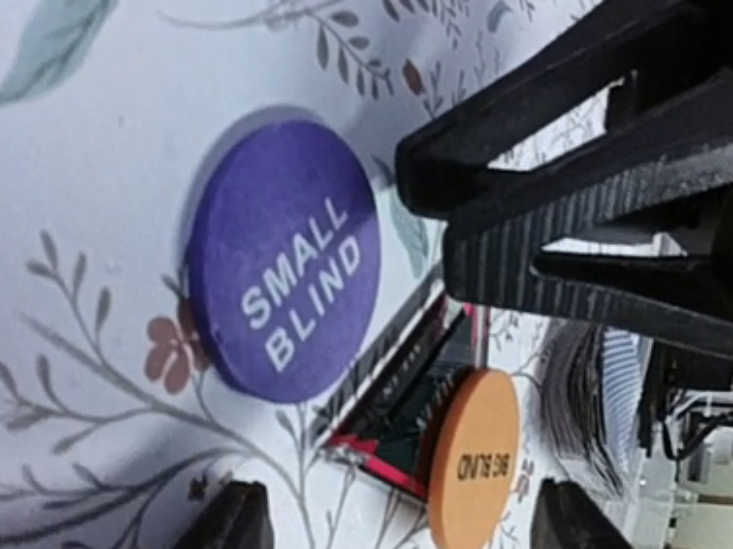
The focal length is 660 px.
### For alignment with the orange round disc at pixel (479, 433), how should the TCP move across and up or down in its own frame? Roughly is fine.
0.02 metres to the right, 0.03 metres down

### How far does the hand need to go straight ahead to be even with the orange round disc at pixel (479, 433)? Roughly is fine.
about 0.04 metres

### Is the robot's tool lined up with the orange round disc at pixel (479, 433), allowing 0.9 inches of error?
no

